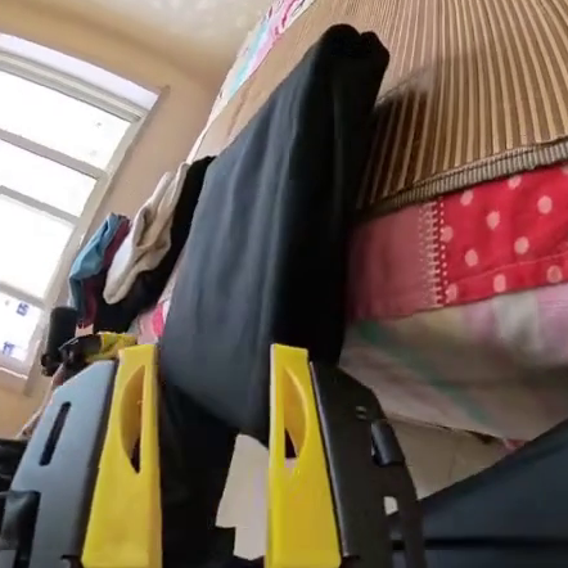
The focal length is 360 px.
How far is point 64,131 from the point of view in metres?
2.029

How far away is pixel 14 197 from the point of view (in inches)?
71.38

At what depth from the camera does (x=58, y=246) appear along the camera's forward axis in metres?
1.940

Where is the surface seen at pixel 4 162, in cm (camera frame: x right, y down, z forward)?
(-170.9, -88.0, 180.7)

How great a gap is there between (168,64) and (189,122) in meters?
0.476

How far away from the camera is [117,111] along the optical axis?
2.173 meters

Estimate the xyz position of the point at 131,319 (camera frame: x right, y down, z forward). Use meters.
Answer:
(-0.425, 0.091, 0.945)

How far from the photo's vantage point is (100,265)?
3.163 feet

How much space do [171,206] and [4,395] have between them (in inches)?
64.74

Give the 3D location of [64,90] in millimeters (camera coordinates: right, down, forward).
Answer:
(-1389, -1411, 2018)

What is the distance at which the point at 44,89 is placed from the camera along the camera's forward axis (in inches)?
77.62

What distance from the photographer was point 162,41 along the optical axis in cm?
203.7

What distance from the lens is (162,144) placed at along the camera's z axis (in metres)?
2.105

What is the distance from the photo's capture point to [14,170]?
6.035 ft
